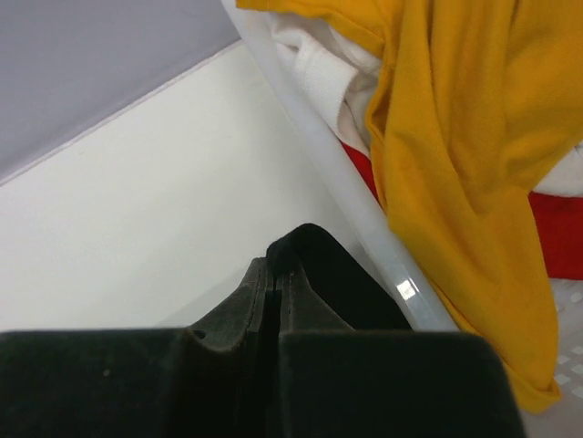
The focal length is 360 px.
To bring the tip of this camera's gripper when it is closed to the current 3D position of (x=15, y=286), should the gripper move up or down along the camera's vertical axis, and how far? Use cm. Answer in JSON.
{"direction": "down", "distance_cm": 3.3}

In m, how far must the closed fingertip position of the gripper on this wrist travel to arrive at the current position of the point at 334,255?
0.027

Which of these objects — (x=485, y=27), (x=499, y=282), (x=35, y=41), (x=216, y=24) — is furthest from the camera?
(x=216, y=24)

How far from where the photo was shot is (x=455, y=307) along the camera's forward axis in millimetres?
132

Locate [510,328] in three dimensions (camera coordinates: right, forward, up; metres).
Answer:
(0.081, 0.132, -0.040)

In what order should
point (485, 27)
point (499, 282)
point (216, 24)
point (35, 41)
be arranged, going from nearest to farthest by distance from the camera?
point (485, 27), point (499, 282), point (35, 41), point (216, 24)

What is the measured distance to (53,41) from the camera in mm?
243

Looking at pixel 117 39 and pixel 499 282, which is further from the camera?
pixel 117 39

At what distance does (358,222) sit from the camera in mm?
144

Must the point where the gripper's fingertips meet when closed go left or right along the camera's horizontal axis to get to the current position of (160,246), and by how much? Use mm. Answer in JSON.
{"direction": "left", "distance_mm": 94}

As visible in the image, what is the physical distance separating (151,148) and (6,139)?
12.0 cm

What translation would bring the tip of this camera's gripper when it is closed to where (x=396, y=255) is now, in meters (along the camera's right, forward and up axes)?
(0.045, -0.013, 0.007)

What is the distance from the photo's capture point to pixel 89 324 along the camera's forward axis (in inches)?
10.28

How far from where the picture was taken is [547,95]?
4.96 inches

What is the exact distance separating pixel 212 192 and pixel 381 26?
6.84 inches

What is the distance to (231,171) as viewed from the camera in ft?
0.896

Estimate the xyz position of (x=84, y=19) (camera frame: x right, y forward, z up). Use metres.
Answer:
(-0.143, 0.240, 0.137)

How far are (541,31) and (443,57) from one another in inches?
1.45

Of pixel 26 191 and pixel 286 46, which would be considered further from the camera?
pixel 26 191

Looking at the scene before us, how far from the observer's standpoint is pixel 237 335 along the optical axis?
0.072 m

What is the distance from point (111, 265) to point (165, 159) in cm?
9.2

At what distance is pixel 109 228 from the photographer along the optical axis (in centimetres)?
27.9

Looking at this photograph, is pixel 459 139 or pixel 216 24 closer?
pixel 459 139

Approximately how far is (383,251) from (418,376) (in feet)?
0.359

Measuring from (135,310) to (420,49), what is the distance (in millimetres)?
243

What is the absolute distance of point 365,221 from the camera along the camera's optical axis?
0.142 metres

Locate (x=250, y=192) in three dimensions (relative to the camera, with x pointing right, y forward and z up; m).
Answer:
(-0.032, 0.266, 0.021)
